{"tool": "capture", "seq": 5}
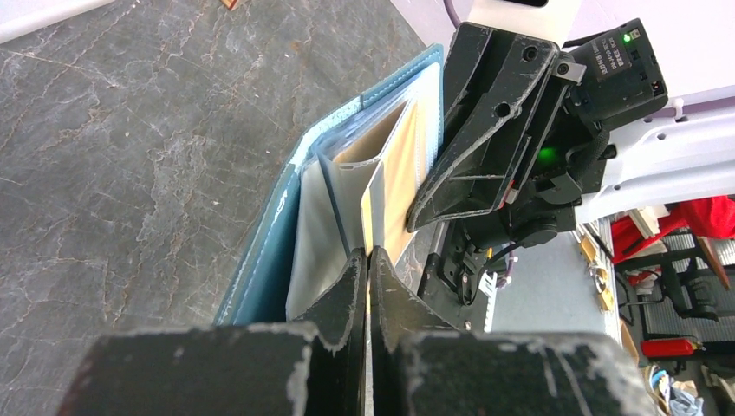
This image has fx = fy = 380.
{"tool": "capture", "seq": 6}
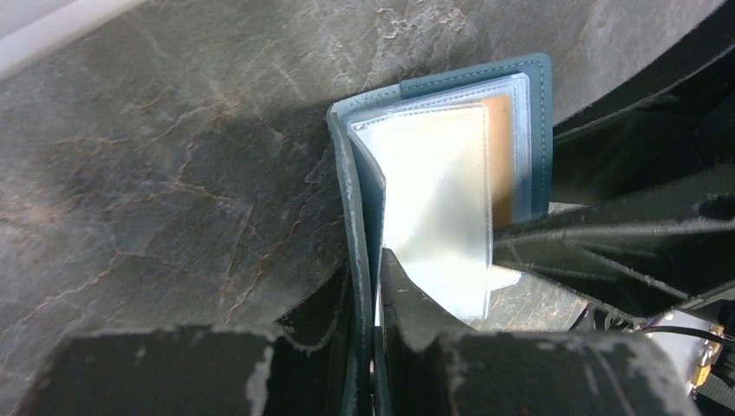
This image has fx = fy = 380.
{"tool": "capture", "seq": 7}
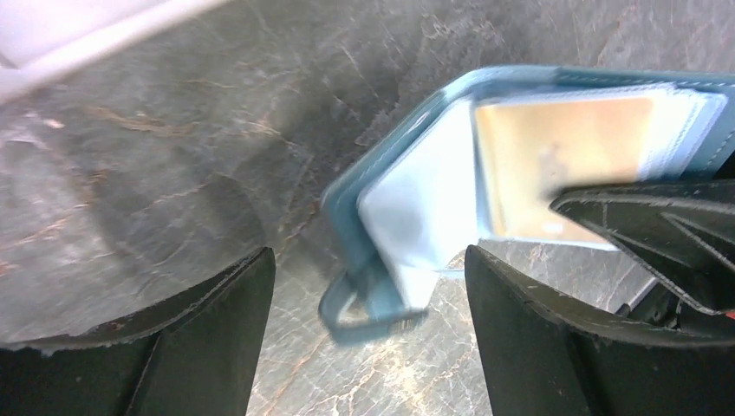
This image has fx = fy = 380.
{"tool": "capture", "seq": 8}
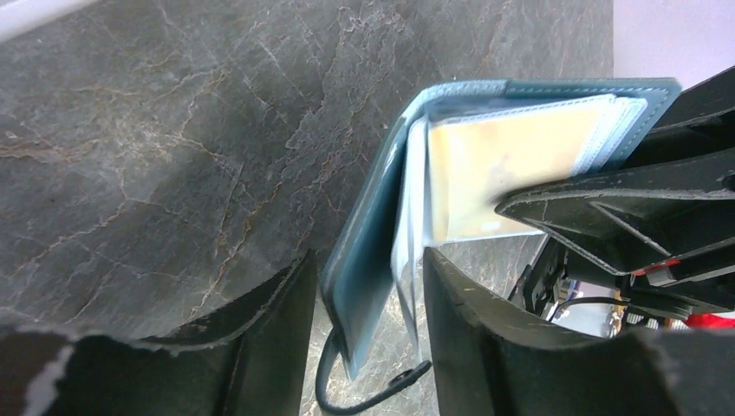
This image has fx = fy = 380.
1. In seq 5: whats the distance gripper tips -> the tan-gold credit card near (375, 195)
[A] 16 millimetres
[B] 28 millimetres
B
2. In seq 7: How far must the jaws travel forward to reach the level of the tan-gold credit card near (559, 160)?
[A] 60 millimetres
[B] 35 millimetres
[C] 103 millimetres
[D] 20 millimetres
D
